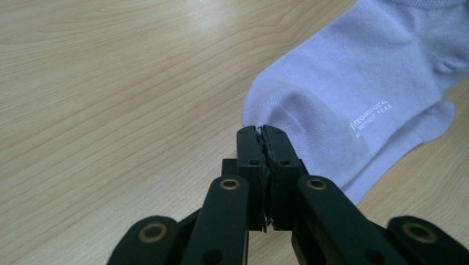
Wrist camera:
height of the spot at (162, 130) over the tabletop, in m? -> Its height is 0.000 m.
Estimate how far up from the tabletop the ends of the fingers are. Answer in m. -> The drop is 0.059 m.
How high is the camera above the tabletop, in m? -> It's 0.163 m up.
